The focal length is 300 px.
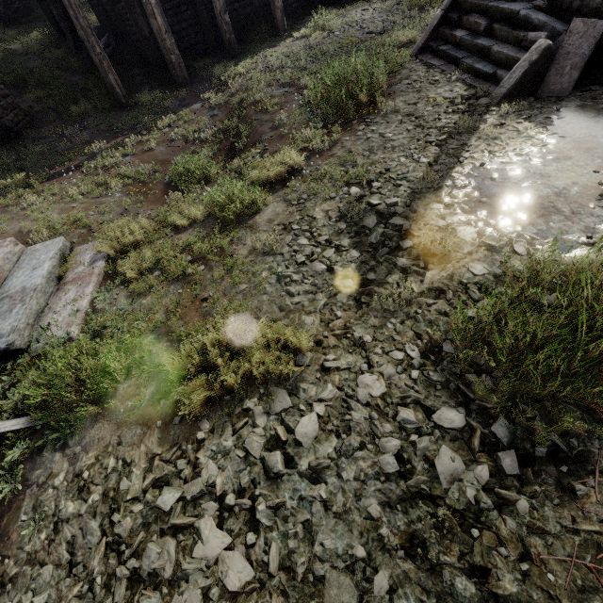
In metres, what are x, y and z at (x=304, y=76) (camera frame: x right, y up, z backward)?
(0.10, 6.63, -8.89)

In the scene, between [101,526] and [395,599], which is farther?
[101,526]

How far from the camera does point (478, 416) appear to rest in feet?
8.48

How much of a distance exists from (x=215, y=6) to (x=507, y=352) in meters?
14.6

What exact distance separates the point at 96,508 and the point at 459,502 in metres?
3.13

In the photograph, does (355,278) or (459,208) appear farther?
(459,208)

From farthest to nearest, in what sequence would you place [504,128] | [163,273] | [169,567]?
[504,128]
[163,273]
[169,567]

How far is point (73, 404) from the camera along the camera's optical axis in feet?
10.5

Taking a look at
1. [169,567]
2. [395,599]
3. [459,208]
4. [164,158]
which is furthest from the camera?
[164,158]

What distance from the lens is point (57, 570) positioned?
2533 mm

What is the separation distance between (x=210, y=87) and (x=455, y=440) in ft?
42.9

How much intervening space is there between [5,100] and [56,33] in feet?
27.1

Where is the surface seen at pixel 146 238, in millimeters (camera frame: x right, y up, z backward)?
(-2942, 1189, -5723)

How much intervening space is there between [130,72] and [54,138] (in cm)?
559

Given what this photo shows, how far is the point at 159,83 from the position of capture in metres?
11.7

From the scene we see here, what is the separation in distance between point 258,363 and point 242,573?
63.9 inches

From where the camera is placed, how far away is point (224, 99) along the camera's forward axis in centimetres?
983

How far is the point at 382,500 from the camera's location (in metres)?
2.37

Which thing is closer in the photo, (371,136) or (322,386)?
(322,386)

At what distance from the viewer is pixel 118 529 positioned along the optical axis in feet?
8.48

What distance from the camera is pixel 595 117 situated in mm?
4805

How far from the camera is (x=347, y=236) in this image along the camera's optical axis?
4301 mm

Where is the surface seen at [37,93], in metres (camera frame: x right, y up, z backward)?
(-10.92, 8.58, -12.45)
